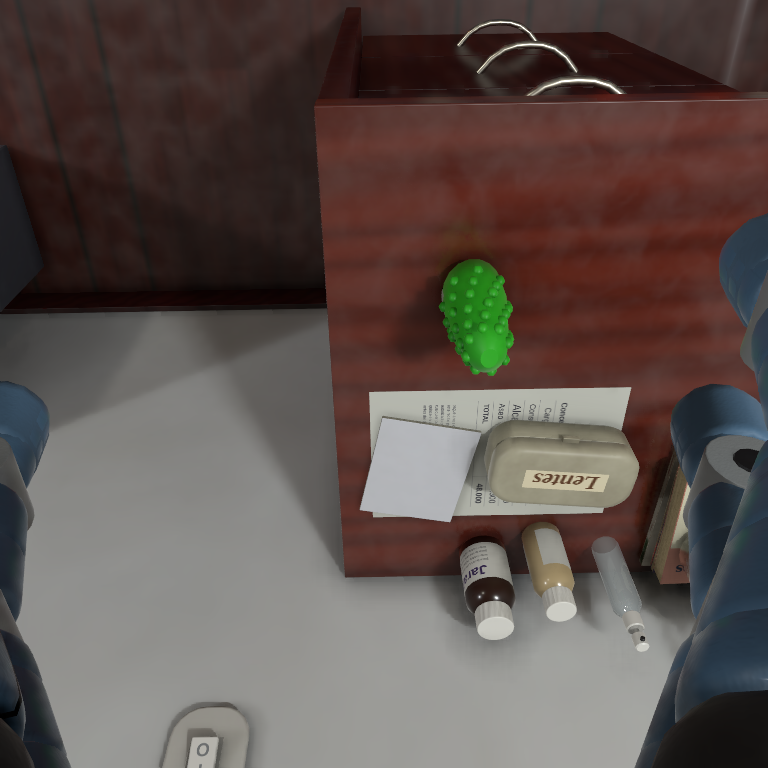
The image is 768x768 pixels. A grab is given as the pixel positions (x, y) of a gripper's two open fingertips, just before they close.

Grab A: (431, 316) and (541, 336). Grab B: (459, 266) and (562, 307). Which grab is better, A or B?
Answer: A

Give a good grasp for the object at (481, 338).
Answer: [[439, 339], [523, 316]]

